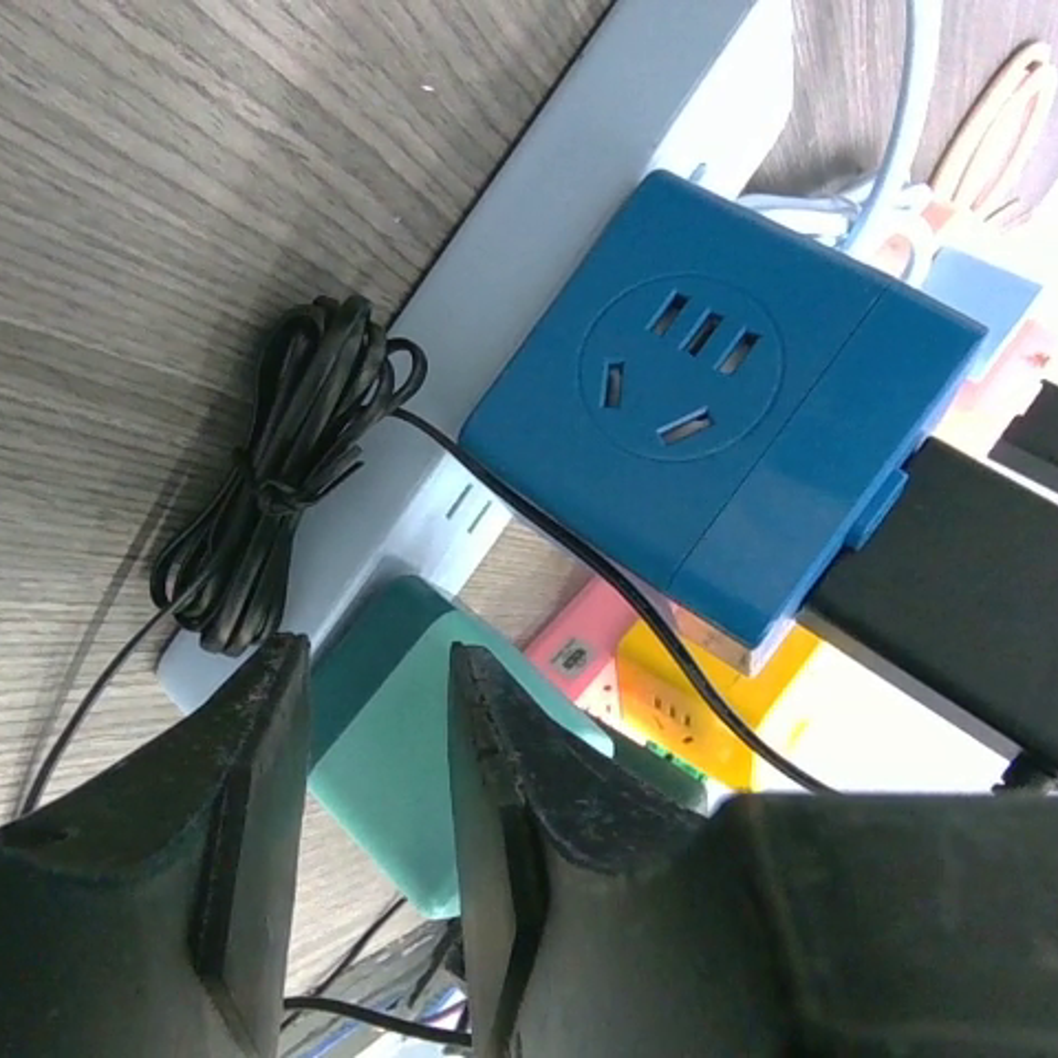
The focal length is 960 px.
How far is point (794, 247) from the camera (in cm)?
14.8
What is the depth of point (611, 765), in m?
0.090
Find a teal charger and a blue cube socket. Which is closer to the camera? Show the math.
Teal charger: at (380, 673), depth ≈ 16.9 cm
Blue cube socket: at (717, 397), depth ≈ 14.8 cm
Compare the depths: 14.8 < 16.9
Closer: blue cube socket
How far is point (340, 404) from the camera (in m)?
0.154
